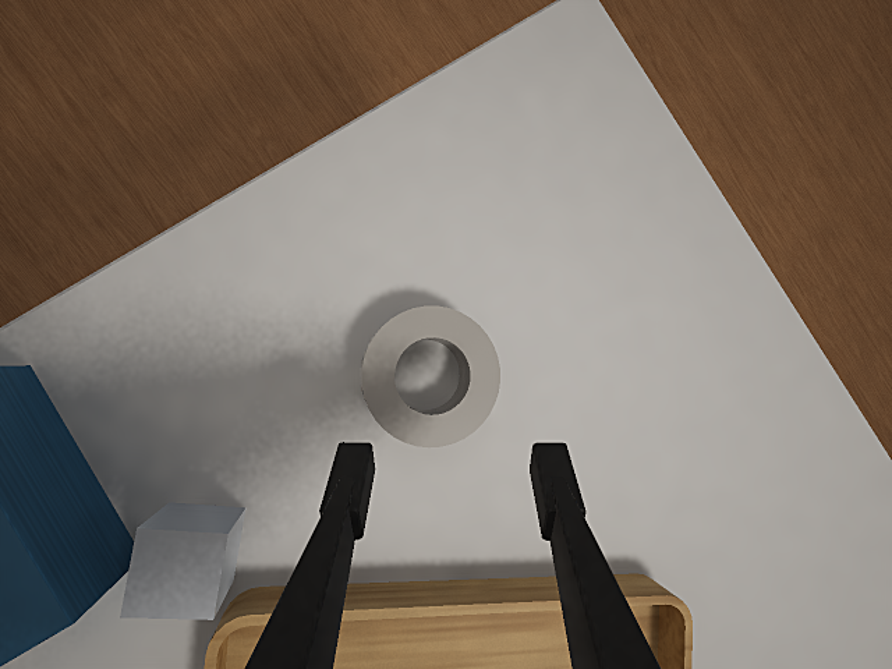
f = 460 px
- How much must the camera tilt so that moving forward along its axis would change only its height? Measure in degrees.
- 13 degrees
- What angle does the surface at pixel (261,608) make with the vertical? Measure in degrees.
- 2 degrees
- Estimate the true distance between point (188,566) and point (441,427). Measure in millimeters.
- 101 mm
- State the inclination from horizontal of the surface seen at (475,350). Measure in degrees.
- 0 degrees
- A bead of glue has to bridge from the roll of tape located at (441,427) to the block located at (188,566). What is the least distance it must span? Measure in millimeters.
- 63 mm
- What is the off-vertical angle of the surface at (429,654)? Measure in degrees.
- 90 degrees
